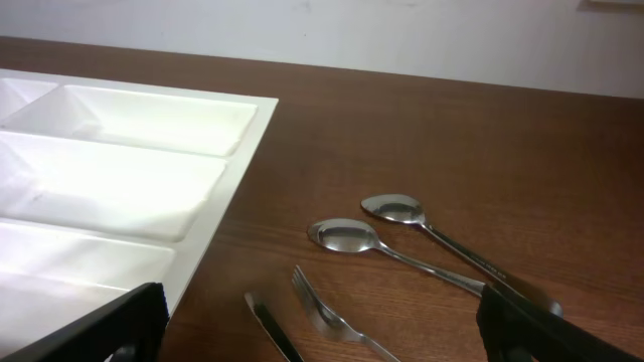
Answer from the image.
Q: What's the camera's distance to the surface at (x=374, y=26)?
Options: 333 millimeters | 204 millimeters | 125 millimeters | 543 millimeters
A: 543 millimeters
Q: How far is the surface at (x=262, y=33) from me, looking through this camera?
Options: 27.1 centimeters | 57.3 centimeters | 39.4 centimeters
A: 57.3 centimeters
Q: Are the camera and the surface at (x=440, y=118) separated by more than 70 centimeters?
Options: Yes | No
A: No
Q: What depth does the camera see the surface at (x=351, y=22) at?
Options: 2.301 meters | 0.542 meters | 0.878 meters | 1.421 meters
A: 0.542 meters
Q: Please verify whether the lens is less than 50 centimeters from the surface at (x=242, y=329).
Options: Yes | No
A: Yes
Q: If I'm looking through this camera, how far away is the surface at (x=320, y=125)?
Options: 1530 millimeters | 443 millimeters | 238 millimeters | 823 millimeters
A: 443 millimeters
